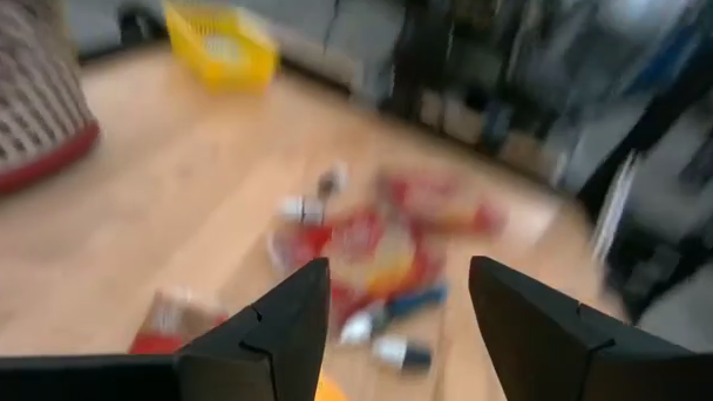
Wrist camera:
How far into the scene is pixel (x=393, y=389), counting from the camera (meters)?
Roughly 0.280 meters from the viewpoint.

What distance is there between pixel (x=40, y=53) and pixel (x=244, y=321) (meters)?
My estimate is 0.318 meters.

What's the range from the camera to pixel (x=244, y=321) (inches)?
The camera is 2.7 inches from pixel (x=244, y=321).

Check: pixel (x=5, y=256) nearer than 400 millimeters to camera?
yes

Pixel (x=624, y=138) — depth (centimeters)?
Roughly 56.0 centimeters from the viewpoint.

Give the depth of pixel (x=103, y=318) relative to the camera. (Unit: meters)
Depth: 0.251 meters.

